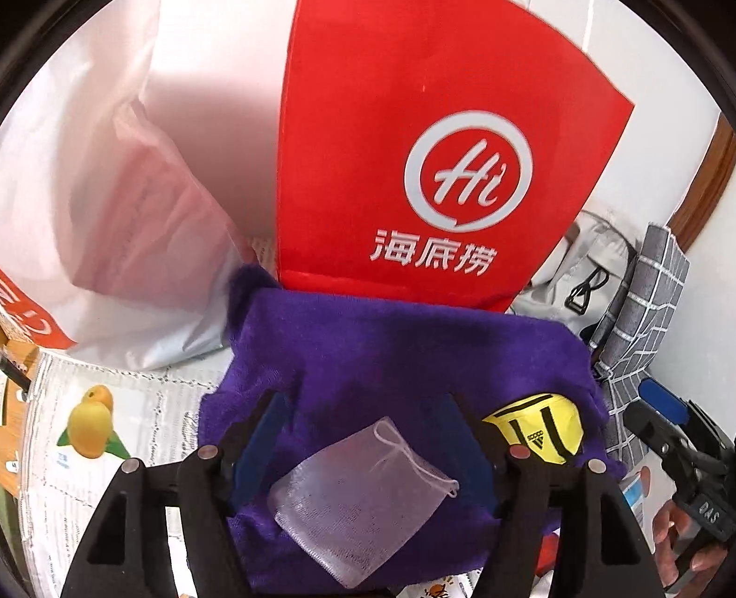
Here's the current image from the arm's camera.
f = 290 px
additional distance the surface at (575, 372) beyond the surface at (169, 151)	4.9 inches.
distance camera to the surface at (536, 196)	6.5 inches.
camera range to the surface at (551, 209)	6.9 inches.
